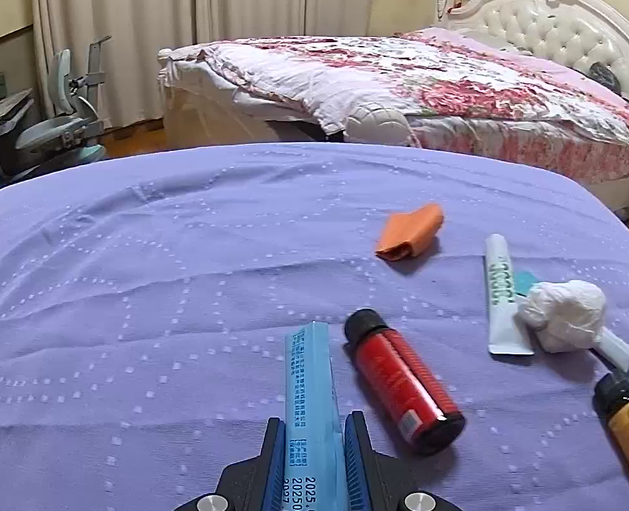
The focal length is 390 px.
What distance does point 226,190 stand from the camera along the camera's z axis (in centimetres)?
31.4

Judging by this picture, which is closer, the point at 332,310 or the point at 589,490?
the point at 589,490

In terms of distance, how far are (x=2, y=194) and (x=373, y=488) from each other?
1.662ft

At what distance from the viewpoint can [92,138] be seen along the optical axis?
2.000 meters

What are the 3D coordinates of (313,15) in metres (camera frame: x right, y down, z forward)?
(-0.005, -1.886, 2.643)

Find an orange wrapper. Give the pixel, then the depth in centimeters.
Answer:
[409, 231], 24.2 centimeters

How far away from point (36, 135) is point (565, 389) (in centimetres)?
234.5

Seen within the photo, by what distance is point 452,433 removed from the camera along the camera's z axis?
0.128 m

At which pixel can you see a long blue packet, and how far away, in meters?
[310, 396], 0.115 meters

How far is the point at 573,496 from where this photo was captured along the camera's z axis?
0.374ft

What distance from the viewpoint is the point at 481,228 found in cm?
27.9

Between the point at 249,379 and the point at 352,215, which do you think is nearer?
the point at 249,379

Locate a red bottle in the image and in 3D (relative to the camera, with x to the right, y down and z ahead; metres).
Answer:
[402, 383], at (0.034, 0.048, 0.141)

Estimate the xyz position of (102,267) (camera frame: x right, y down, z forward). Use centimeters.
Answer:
(-13.7, 0.2, 23.0)

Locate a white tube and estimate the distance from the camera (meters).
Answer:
[505,300], 0.199 meters

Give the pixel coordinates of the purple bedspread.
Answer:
(86, 319)

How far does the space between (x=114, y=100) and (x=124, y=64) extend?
26.6cm

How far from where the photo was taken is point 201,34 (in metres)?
2.321

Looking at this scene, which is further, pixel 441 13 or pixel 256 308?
pixel 441 13

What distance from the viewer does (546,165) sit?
0.849 m

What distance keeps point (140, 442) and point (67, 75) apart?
2.169 m

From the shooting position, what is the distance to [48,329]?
0.184 metres
